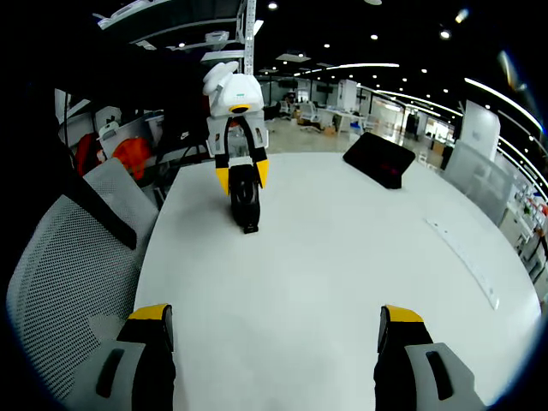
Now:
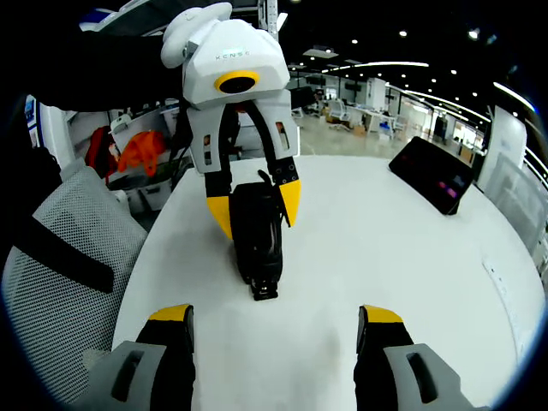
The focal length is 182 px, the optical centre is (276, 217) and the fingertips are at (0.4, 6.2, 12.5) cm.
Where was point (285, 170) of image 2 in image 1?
[260, 154]
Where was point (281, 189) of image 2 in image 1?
[257, 164]
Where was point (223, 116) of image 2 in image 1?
[227, 124]
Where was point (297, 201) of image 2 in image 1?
[266, 171]
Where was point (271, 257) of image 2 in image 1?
[253, 203]
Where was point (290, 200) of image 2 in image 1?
[262, 171]
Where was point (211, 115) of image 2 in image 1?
[221, 122]
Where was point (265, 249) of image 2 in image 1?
[249, 196]
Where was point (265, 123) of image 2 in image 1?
[249, 128]
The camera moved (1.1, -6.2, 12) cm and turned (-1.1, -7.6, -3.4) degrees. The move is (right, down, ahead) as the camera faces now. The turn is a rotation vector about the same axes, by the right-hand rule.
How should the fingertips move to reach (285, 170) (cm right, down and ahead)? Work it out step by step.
Match in image 1: (260, 154)
Lens distortion: too large to triangulate
Depth by eye ≈ 16.0 cm
Right of the camera = (x - centre x) · depth / focal length = (285 - 276) · 16.0 / 182 = 0.8 cm
Down from the camera = (y - centre y) · depth / focal length = (170 - 217) · 16.0 / 182 = -4.1 cm
From the fingertips = (right, down, depth) - fingertips = (0.8, -4.1, 16.0) - (0.4, 6.2, 12.5) = (0.4, -10.3, 3.5) cm
If I closed now, would that point be between the fingertips? no
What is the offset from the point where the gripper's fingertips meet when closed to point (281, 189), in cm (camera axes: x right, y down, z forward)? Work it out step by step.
Match in image 1: (257, 164)
Lens distortion: too large to triangulate
Depth by eye ≈ 16.5 cm
Right of the camera = (x - centre x) · depth / focal length = (281 - 276) · 16.5 / 182 = 0.5 cm
Down from the camera = (y - centre y) · depth / focal length = (189 - 217) · 16.5 / 182 = -2.5 cm
From the fingertips = (right, down, depth) - fingertips = (0.5, -2.5, 16.5) - (0.4, 6.2, 12.5) = (0.1, -8.7, 4.0) cm
If I closed now, would that point be between the fingertips? no
